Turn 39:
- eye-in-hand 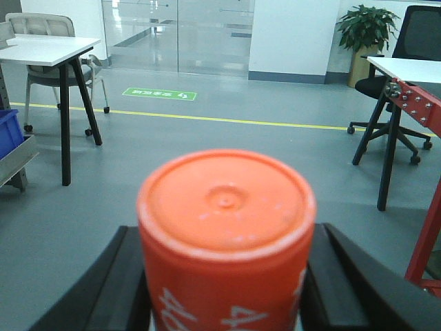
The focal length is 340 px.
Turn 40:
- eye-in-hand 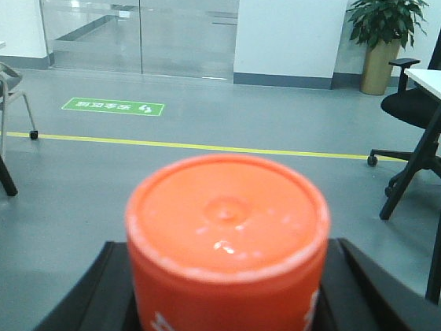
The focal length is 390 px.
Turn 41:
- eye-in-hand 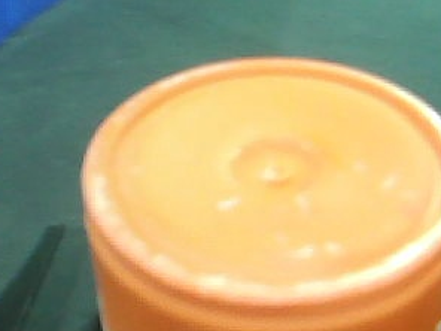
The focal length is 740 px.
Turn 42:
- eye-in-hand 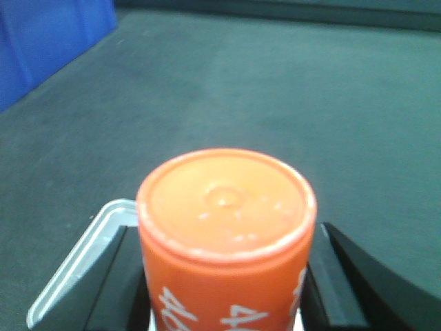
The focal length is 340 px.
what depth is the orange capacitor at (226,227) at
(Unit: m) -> about 0.07 m
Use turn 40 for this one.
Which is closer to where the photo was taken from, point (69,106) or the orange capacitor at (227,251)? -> the orange capacitor at (227,251)
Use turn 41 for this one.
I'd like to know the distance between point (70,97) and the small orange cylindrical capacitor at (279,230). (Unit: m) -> about 0.63 m
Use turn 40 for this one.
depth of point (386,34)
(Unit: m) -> about 3.55 m
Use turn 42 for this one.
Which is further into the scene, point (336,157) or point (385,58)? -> point (385,58)
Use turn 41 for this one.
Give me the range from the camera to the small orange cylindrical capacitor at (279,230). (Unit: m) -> about 0.08 m
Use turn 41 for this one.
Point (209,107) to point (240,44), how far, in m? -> about 0.72 m
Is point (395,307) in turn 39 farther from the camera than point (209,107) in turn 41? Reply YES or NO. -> NO
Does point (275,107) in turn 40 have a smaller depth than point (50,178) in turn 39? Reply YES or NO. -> NO
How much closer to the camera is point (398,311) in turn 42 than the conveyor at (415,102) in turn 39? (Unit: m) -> 1.14 m
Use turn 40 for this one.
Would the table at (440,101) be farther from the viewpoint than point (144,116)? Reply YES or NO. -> NO
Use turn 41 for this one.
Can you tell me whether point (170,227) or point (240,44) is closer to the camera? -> point (170,227)
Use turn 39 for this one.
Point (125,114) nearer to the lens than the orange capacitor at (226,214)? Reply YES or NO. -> NO
